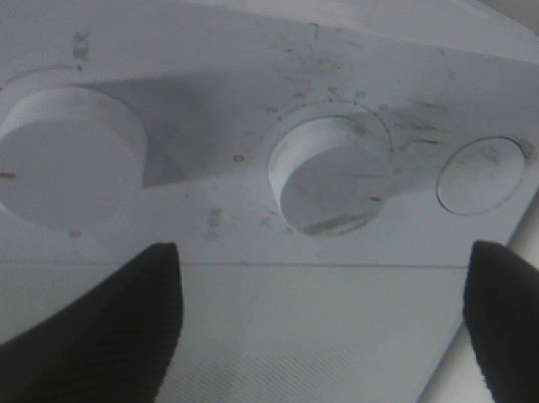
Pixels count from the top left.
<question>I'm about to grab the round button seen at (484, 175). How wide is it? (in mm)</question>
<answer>35 mm</answer>
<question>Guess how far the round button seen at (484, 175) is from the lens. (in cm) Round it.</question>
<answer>19 cm</answer>
